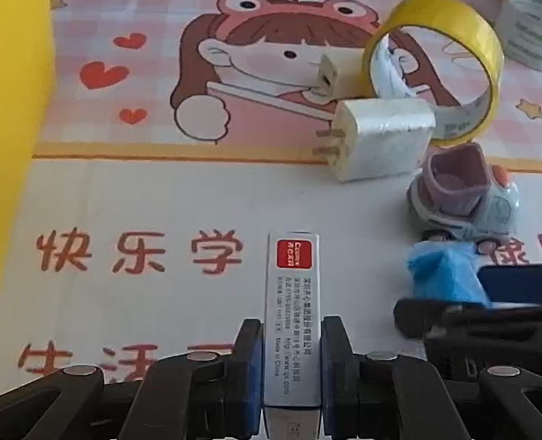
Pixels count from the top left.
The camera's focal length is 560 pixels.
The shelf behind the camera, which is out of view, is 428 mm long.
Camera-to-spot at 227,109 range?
341mm
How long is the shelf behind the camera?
The shelf behind the camera is 428 mm long.
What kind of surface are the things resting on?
They are on a pale surface printed with a cartoon and Chinese characters.
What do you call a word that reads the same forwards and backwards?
A word that reads the same both ways is called a palindrome.
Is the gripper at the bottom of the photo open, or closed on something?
Closed on something
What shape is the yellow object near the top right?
A ring
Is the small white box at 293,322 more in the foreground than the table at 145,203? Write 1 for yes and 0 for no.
1
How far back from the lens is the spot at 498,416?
80mm
